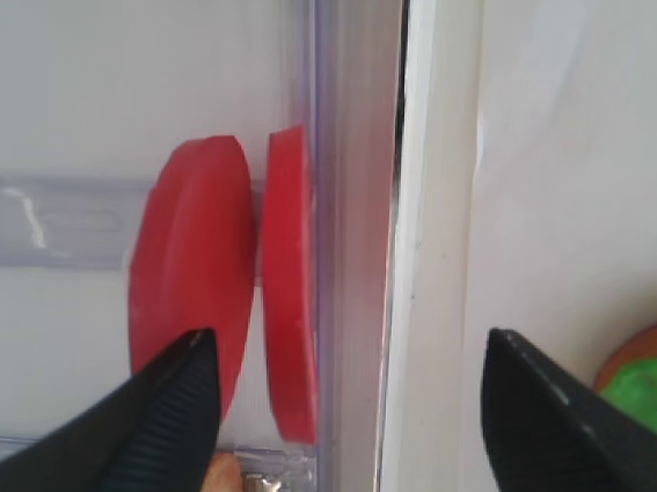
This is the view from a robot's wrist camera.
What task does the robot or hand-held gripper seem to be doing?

It seems to be picking up or placing items in or near a clear container.

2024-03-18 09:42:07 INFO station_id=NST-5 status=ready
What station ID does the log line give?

NST-5

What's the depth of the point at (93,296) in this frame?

The point at (93,296) has a depth from the camera of 21.9cm.

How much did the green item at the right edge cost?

Can't tell from the photo

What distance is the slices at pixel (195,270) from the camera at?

The camera is separated from the slices at pixel (195,270) by 12.9cm.

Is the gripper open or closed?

The gripper is open, with a wide gap between its dark fingers.

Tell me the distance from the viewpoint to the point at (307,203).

Seen from the camera, the point at (307,203) lies at a depth of 12.5cm.

